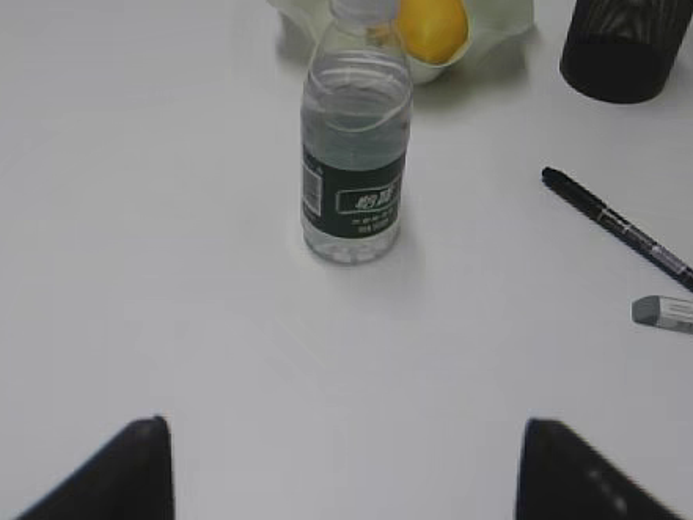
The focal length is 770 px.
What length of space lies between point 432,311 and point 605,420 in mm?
106

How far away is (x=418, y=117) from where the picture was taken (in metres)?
0.556

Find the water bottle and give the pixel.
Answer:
(357,115)

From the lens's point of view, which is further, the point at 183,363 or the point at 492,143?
the point at 492,143

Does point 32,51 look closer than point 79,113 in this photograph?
No

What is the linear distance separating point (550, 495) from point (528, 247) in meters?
0.386

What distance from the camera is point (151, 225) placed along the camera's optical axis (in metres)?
0.477

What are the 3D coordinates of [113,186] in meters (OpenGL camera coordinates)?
(-0.151, 0.048, -0.499)

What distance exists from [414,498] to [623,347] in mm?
150

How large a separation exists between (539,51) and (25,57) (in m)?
0.396

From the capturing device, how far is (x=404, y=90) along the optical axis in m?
0.386

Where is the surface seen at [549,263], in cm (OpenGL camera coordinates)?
(12.2, -0.2, -46.9)

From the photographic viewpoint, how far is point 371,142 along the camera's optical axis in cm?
39.4

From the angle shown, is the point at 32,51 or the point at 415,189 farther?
the point at 32,51

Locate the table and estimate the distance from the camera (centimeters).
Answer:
[58,231], 47.0 centimeters

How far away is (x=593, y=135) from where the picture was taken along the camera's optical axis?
0.548 meters

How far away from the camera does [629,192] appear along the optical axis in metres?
0.511

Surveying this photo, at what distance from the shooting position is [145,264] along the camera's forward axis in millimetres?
456

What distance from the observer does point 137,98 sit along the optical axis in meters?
0.559
